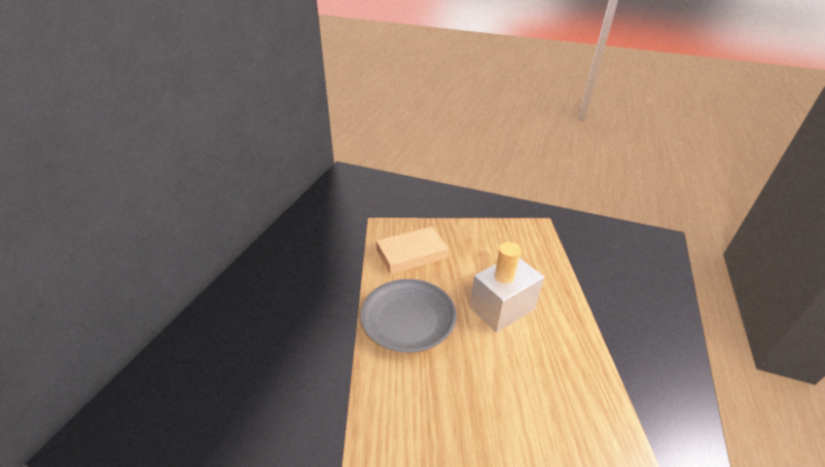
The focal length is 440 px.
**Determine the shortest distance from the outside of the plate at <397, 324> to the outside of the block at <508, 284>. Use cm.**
3 centimeters

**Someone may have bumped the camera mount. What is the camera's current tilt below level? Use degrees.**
38°

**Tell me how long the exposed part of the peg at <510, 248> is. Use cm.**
6 centimeters

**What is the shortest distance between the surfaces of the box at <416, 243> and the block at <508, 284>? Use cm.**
12 centimeters

